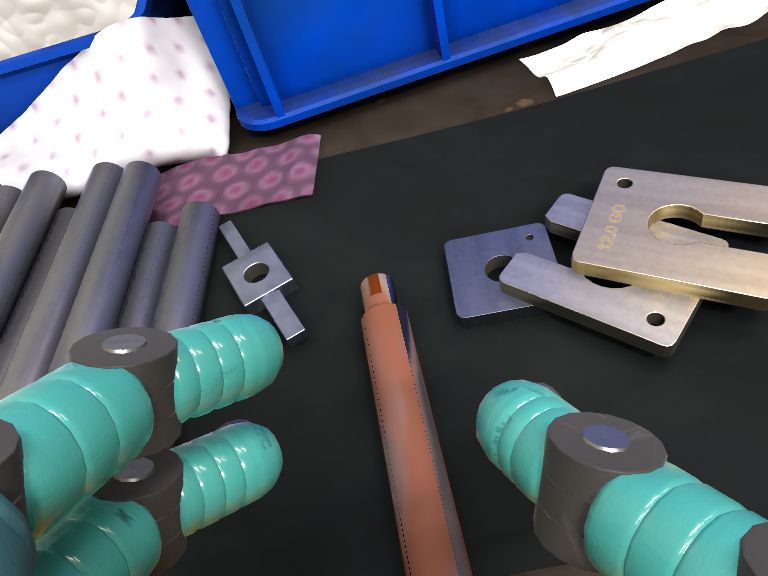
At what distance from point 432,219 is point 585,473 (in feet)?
0.56

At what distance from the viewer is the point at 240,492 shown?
0.12 m

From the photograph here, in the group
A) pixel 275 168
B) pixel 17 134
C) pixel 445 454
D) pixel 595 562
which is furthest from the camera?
pixel 17 134

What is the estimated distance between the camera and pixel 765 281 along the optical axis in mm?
184

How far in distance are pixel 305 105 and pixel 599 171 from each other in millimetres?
141

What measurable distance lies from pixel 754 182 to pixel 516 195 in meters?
0.09

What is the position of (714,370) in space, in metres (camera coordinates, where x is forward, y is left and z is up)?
(0.189, -0.097, -0.024)

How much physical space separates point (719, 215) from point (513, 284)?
68mm

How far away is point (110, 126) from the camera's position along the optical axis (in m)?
0.31

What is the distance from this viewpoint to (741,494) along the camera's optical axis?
0.543ft

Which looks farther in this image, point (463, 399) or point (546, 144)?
point (546, 144)

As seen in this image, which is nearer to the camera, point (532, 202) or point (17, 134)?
point (532, 202)

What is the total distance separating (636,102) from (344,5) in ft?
0.45

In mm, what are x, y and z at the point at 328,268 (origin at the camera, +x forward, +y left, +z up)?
(251, 22, 8)

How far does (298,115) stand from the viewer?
1.012 feet

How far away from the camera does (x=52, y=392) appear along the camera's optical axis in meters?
0.08

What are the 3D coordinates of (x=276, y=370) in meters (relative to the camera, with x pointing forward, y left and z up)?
(0.118, 0.020, -0.015)

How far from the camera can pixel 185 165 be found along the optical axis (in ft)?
1.03

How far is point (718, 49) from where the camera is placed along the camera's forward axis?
0.29 meters

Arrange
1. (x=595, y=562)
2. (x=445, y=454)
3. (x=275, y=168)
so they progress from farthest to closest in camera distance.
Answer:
(x=275, y=168), (x=445, y=454), (x=595, y=562)

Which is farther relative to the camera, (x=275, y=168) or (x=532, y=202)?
(x=275, y=168)

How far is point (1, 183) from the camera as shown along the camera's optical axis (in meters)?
0.31

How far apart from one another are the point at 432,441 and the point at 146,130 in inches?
8.29
